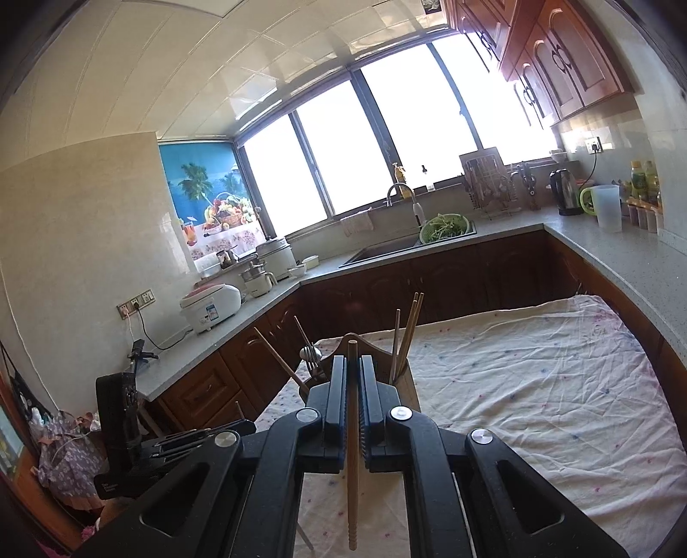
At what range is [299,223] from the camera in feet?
7.70

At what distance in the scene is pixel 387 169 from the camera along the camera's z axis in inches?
73.03

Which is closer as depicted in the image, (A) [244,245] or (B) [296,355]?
(B) [296,355]

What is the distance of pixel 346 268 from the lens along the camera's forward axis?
149.3 centimetres

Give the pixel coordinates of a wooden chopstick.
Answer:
(352, 464)

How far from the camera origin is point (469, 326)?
1.813 feet

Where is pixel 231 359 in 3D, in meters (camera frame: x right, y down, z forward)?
(-0.551, 0.303, 1.125)

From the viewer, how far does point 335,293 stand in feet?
5.15

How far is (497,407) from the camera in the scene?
33.7 centimetres

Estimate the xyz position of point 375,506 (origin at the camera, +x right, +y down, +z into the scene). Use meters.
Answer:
(0.035, 0.276, 0.261)

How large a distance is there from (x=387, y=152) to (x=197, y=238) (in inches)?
62.27

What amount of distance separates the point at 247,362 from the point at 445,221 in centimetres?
132.6

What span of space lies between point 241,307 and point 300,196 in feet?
4.00

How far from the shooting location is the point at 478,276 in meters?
1.20

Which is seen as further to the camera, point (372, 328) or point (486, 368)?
point (372, 328)

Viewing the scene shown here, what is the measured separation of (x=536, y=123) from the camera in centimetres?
102.7

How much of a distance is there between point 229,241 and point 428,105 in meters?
1.91

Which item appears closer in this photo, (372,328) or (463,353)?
(463,353)
